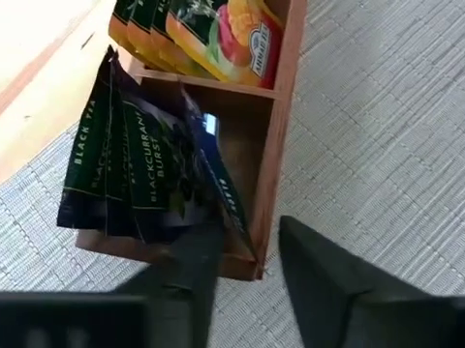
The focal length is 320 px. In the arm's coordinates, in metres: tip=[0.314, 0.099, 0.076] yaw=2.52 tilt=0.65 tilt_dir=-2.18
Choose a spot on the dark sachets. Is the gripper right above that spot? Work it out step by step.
Dark sachets: at (141, 165)
Where the gripper would land: (251, 238)
Gap right in the image ≈ -0.041 m
Gap up in the image ≈ 0.025 m
Image right, in the arm's axes = (cos(yaw), sin(yaw)) = (cos(2.52), sin(2.52)) = (-0.813, 0.582)
Image up, in the arm's axes = (-sin(yaw), cos(yaw)) = (-0.582, -0.813)
Move = gap right × image right + gap up × image up = -0.041 × (-0.813, 0.582) + 0.025 × (-0.582, -0.813) = (0.019, -0.044) m
Target = tip + move = (0.314, 0.099) + (0.019, -0.044) = (0.333, 0.055) m
Length of the move = √(0.019² + (-0.044)²) = 0.048 m
Lined up (within 0.02 m)? 0.048 ≥ 0.02, so no
